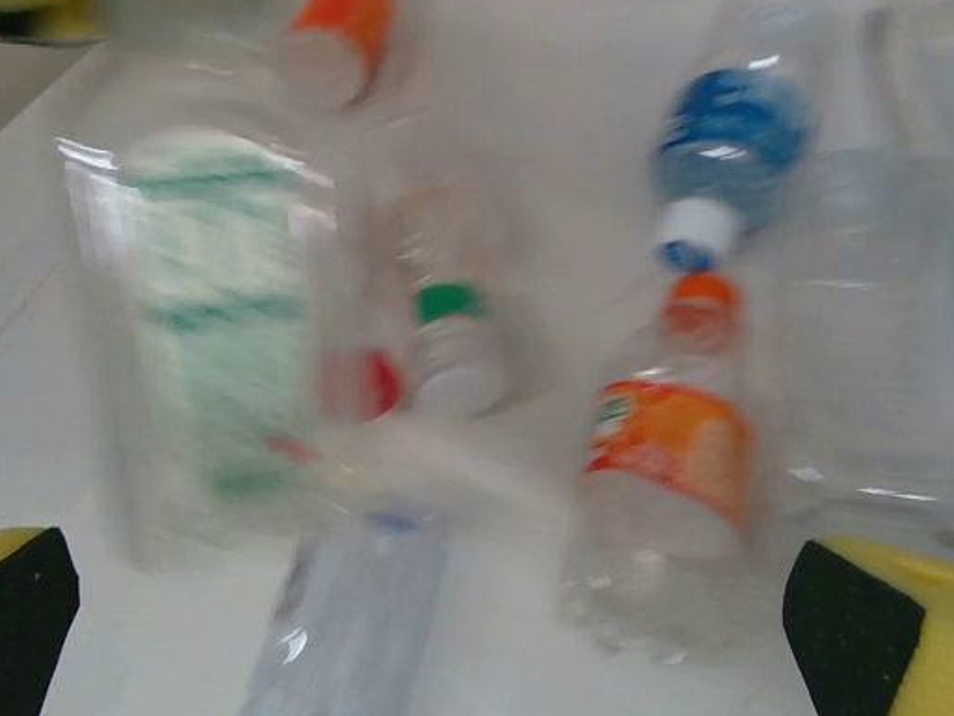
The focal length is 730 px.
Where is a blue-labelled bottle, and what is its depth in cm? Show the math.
Pixel: (742, 121)
Opposite edges: (678, 95), (801, 153)
Size in pixels = √((801 - 678)² + (153 - 95)²) = 136 px
True size ≈ 6.1 cm
Distance = focal length × true size / size in pixels = 730 × 6.1 / 136 = 32.7 cm
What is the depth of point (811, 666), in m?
0.09
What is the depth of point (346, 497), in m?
0.33
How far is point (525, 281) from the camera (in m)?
0.37
